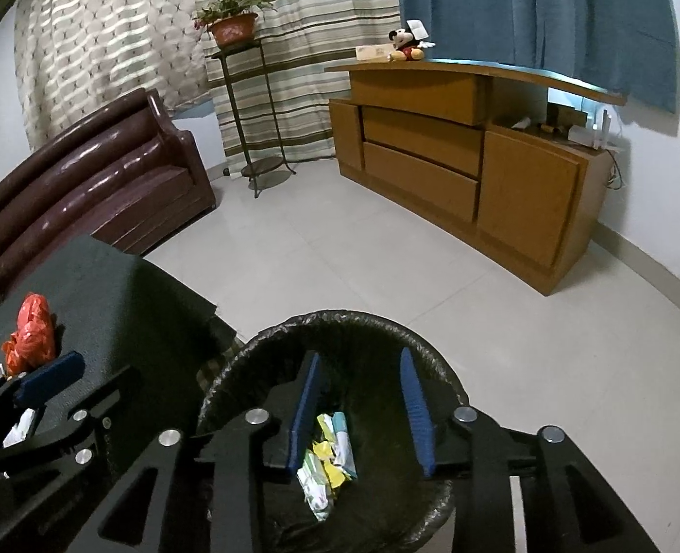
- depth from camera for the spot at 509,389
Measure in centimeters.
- 64 centimeters
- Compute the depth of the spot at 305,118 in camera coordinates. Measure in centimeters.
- 180 centimeters
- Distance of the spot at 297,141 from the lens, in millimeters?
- 1899 millimeters
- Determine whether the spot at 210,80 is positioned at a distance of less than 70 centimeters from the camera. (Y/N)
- N
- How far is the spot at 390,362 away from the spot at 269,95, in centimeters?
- 186 centimeters
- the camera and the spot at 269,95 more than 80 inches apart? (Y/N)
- N
